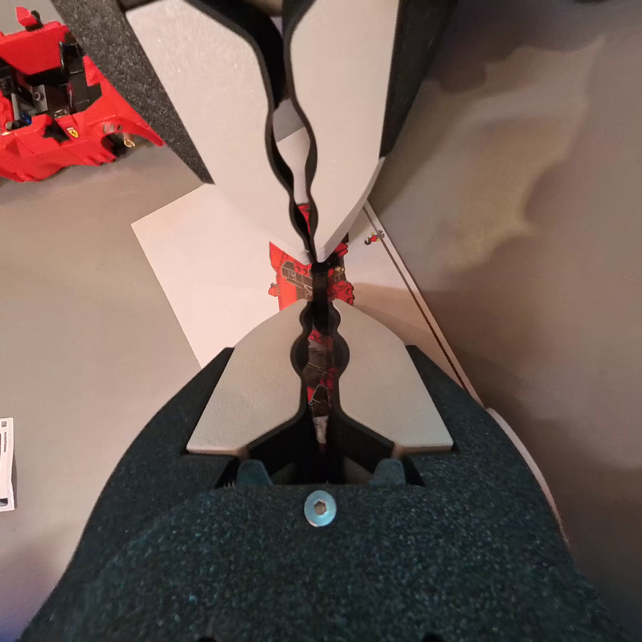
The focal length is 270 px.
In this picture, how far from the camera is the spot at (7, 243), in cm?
16.6 centimeters.
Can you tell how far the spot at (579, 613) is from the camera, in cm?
It's about 4.1 centimeters away.
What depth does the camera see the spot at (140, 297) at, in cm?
I'd estimate 15.8 centimeters.
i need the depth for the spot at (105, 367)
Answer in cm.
I'd estimate 15.7 centimeters.
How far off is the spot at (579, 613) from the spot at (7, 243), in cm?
Close to 28.0 centimeters.
